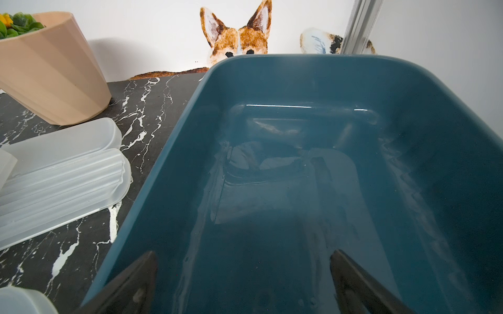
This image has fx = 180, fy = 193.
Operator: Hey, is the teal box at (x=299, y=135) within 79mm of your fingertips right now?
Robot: no
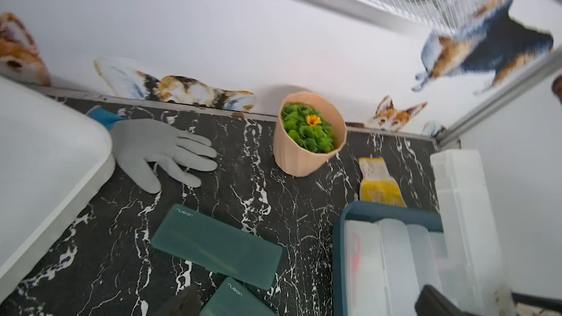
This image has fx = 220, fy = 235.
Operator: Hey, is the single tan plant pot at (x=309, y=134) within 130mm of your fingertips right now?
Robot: no
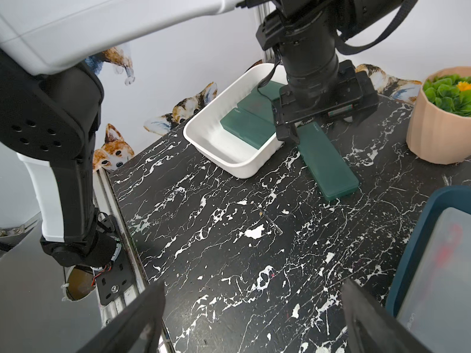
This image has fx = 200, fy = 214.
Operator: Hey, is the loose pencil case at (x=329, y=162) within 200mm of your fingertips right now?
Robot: no
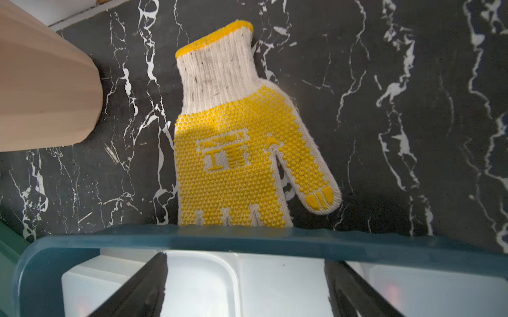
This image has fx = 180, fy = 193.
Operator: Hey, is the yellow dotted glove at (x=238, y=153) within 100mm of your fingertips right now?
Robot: yes
